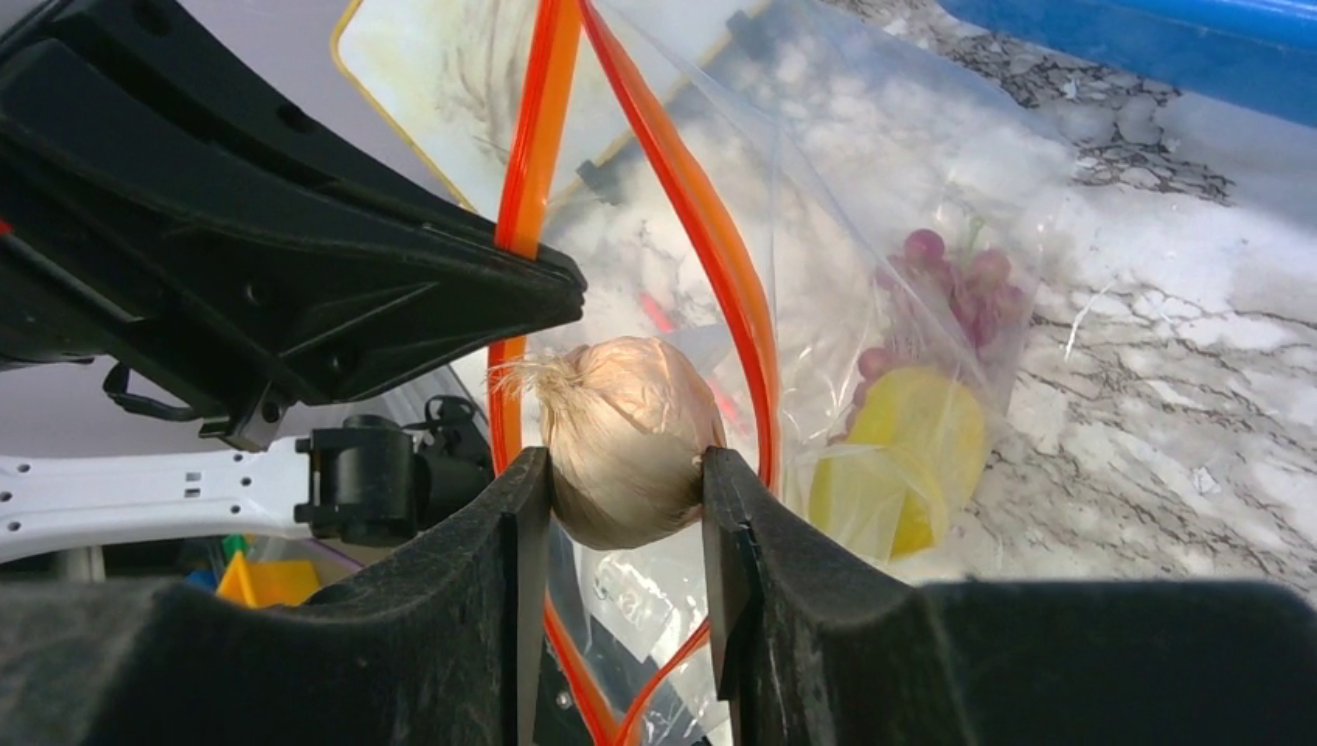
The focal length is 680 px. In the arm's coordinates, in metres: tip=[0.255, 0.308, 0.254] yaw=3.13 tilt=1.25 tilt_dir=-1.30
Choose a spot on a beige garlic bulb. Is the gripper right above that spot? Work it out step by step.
Beige garlic bulb: pixel (625, 435)
Going straight down, the gripper lands at: (632, 460)
Gap right in the image ≈ 0.007 m
Gap up in the image ≈ 0.003 m
Image right, in the arm's axes = (cos(yaw), sin(yaw)) = (cos(3.13), sin(3.13)) = (-1.000, 0.012)
Image up, in the arm's axes = (-sin(yaw), cos(yaw)) = (-0.012, -1.000)
Move = gap right × image right + gap up × image up = 0.007 × (-1.000, 0.012) + 0.003 × (-0.012, -1.000) = (-0.007, -0.003) m
Goal = tip + move = (0.255, 0.308) + (-0.007, -0.003) = (0.248, 0.305) m
Length of the move = √((-0.007)² + (-0.003)²) = 0.008 m
Lined up (within 0.02 m)? 0.008 < 0.02, so yes
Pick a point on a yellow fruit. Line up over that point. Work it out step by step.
Yellow fruit: pixel (901, 459)
Going straight down, the gripper lands at: (632, 460)
Gap right in the image ≈ -0.002 m
Gap up in the image ≈ 0.019 m
Image right, in the arm's axes = (cos(yaw), sin(yaw)) = (cos(3.13), sin(3.13)) = (-1.000, 0.012)
Image up, in the arm's axes = (-sin(yaw), cos(yaw)) = (-0.012, -1.000)
Move = gap right × image right + gap up × image up = -0.002 × (-1.000, 0.012) + 0.019 × (-0.012, -1.000) = (0.002, -0.019) m
Goal = tip + move = (0.255, 0.308) + (0.002, -0.019) = (0.257, 0.289) m
Length of the move = √(0.002² + (-0.019)²) = 0.019 m
Lined up before moving (within 0.02 m)? 0.019 < 0.02, so yes
